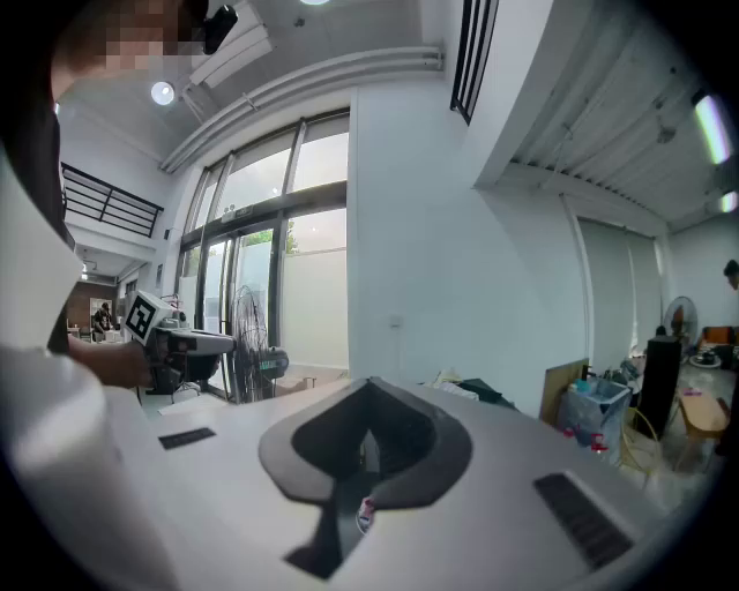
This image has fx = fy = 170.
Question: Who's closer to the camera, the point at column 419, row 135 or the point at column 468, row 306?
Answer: point at column 468, row 306

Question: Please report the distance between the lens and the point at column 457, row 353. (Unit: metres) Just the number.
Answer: 1.21

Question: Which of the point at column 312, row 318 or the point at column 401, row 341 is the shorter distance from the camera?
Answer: point at column 401, row 341

